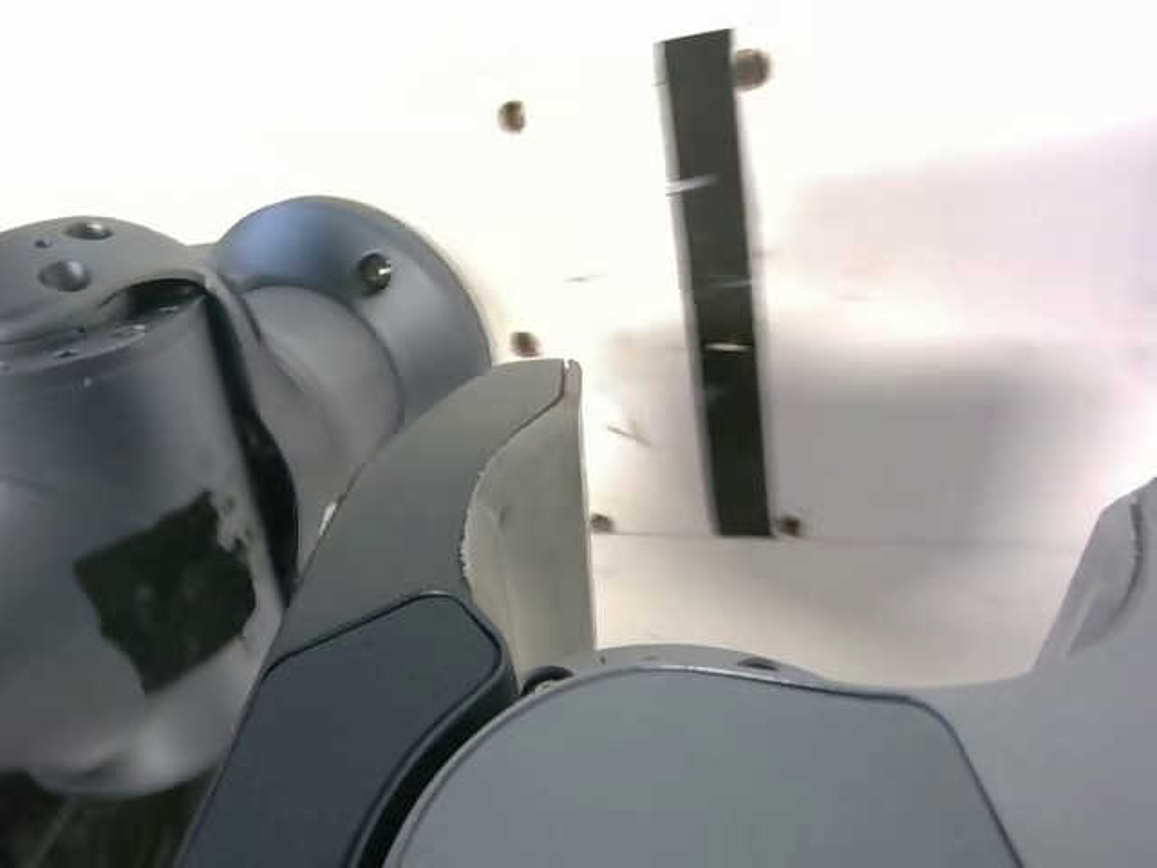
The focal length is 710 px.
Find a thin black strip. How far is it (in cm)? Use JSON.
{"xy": [705, 170], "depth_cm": 18.4}
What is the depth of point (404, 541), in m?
0.081
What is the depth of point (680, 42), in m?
0.172
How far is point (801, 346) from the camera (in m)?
0.200
